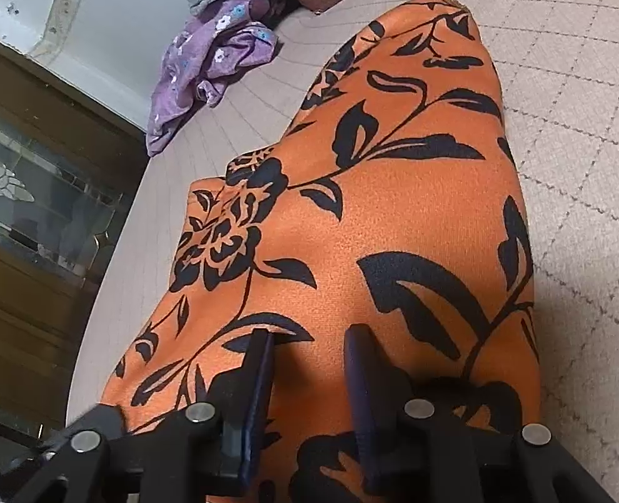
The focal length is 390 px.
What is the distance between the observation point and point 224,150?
46.3cm

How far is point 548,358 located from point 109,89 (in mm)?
1401

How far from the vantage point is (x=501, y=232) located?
4.56 inches

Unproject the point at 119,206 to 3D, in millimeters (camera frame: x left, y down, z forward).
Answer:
(612, -139, 1121)

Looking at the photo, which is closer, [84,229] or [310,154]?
[310,154]

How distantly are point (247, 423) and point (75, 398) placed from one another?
635mm

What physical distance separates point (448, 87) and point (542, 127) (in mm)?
52

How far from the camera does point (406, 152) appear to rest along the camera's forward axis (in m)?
0.134

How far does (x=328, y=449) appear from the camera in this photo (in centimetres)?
9.8

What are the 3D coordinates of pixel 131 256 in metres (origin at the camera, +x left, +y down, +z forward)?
(0.295, 0.010, 0.589)

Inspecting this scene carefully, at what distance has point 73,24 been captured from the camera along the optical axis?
0.904 m

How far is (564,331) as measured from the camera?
0.111m

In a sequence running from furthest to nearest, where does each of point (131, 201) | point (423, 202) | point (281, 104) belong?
1. point (131, 201)
2. point (281, 104)
3. point (423, 202)

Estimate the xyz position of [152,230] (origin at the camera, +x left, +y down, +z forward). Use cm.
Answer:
(24.3, -3.1, 55.7)

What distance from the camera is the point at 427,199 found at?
0.122 metres

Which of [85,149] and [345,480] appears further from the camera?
[85,149]

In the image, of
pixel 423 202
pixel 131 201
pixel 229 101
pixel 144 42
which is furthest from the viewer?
pixel 131 201

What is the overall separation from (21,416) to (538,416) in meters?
1.156

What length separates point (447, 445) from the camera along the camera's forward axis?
66mm

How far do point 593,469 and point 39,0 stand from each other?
148.4cm

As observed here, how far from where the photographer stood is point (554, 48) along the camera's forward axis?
0.161 meters

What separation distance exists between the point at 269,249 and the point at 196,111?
2.043 ft
